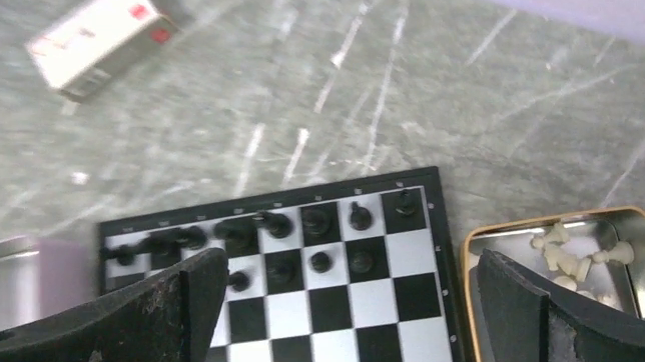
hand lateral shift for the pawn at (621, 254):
right 18.0 centimeters
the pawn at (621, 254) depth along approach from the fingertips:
8.5 centimeters
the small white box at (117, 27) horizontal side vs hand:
left
